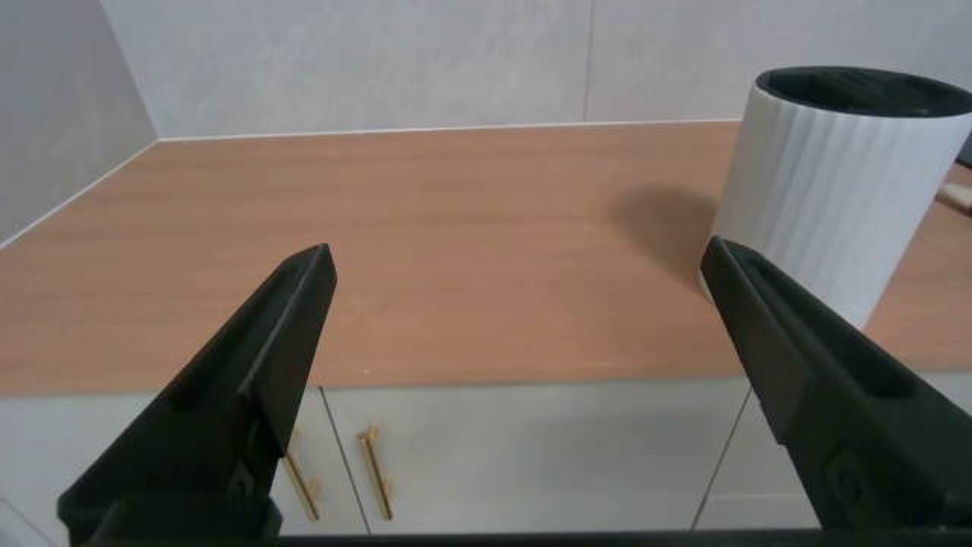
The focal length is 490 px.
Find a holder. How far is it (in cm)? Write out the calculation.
Position in the image: (836, 181)
Opposite edges: (743, 117), (922, 215)
Span in pixels = √((922 - 743)² + (215 - 117)²) = 204 px
Actual span ≈ 15.2 cm
Depth = focal length × actual span / span in pixels = 490 × 15.2 / 204 = 36.5 cm
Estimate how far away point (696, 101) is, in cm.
90.3
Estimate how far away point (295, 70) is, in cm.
84.2
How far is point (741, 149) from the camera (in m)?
0.422
